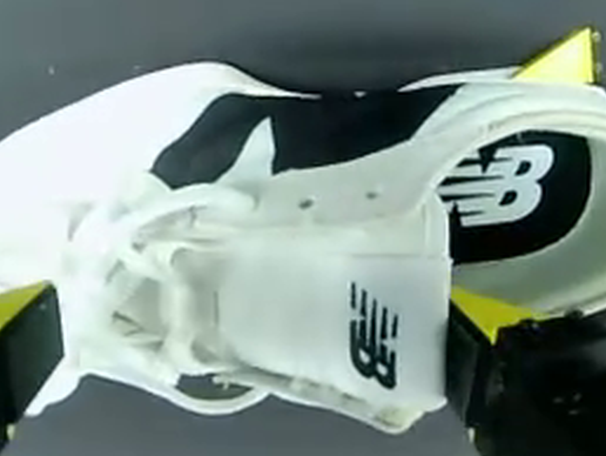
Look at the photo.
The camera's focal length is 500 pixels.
- How far does the camera sit from the spot at (71, 19) (inches)? A rough figure will do.
- 7 inches.
- How far does the spot at (71, 19) sit from the spot at (139, 123) (inches)? A rough figure will do.
- 3 inches.
- Work out how far the spot at (139, 123) is from the camera's viewpoint. (Unit: inches) A rough figure will do.
- 6 inches.
- Would you say the spot at (12, 445) lies more than 6.1 inches from where the camera is? Write 1 for yes and 0 for no.
- 1
- Please report the distance between the lens and the spot at (524, 210). (Unit: inches) A rough figure will do.
- 7 inches.
- From the camera's viewpoint, is the spot at (85, 398) closer in than the spot at (229, 168)? Write 1 for yes and 0 for no.
- 0
